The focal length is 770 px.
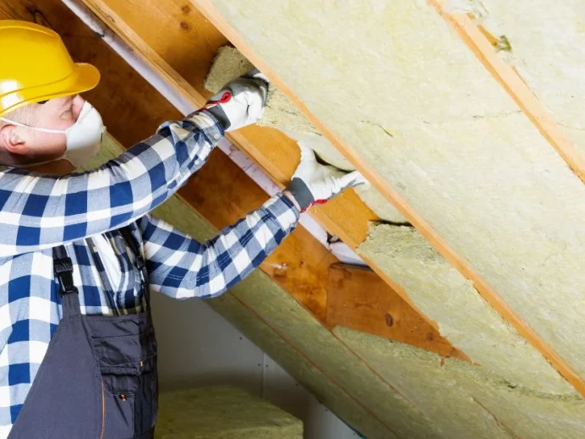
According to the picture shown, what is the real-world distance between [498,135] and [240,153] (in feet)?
4.49

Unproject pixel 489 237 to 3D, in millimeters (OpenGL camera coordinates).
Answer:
(409, -37, -1583)

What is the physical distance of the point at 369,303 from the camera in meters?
2.56

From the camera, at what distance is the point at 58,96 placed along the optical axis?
170 cm

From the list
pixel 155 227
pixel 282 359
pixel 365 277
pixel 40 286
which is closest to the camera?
pixel 40 286

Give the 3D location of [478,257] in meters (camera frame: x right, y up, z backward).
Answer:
(0.42, -0.09, -1.71)

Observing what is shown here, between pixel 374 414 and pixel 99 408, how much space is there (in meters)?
2.10

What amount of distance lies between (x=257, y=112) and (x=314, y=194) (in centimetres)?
29

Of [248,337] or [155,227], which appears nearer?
[155,227]

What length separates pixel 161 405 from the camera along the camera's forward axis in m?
3.26

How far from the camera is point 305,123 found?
1.83m

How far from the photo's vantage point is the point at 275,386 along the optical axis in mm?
4011

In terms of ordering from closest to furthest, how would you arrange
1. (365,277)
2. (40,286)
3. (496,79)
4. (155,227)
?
(496,79), (40,286), (155,227), (365,277)

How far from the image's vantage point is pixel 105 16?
6.43 feet

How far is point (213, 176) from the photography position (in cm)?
257

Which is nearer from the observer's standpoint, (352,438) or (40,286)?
(40,286)

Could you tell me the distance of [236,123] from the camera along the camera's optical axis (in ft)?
5.72

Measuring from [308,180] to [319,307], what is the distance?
85 cm

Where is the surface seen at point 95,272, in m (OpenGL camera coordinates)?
(-0.43, -0.12, -1.72)

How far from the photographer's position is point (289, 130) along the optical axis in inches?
76.1

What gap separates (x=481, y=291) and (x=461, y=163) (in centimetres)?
57

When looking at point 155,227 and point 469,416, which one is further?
point 469,416

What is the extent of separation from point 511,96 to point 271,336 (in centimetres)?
254
